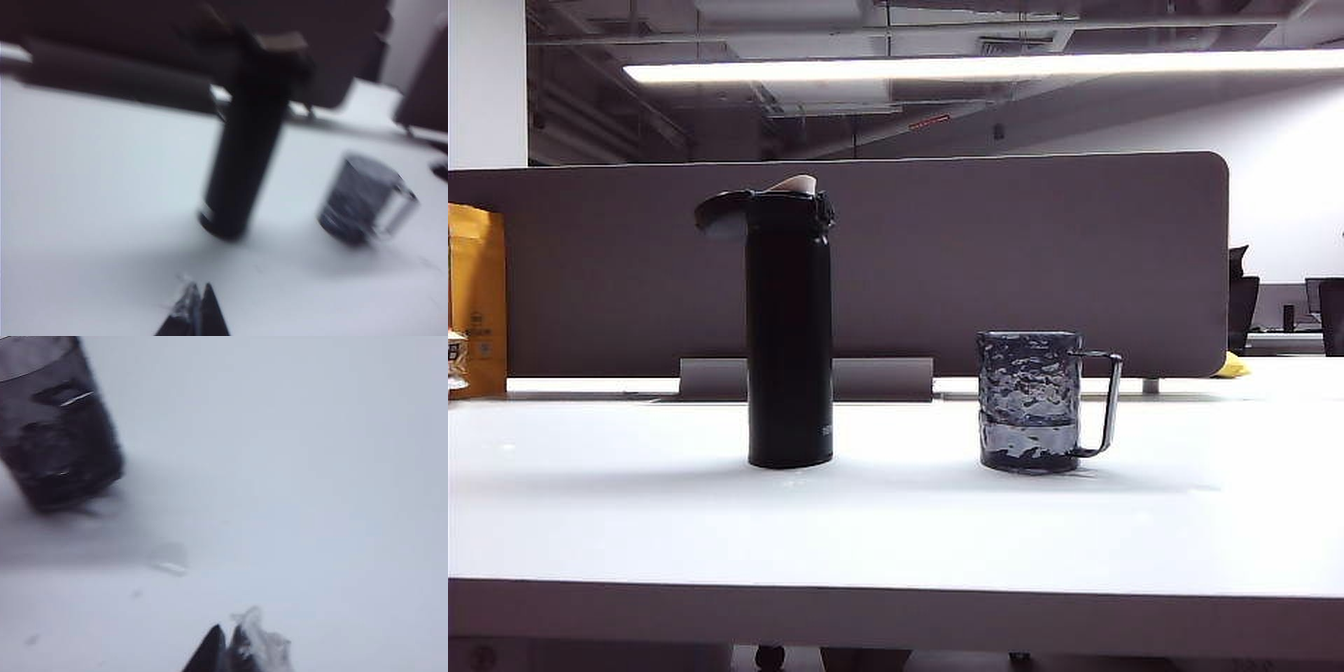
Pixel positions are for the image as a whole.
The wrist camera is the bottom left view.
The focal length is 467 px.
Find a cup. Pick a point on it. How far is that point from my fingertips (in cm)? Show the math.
Where the fingertips would meet: at (228, 627), depth ≈ 9.6 cm
Cup: at (40, 415), depth ≈ 27.6 cm
Ahead = object depth − fingertip depth = 27.6 − 9.6 = 18.0 cm
Right of the fingertips ≈ -12.7 cm
Down from the fingertips ≈ -5.5 cm
Total distance = √(ahead² + right² + down²) = √(18.0² + (-12.7)² + (-5.5)²) = 22.7 cm
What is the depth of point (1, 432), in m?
0.280
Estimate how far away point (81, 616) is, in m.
0.246
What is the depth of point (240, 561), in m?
0.260
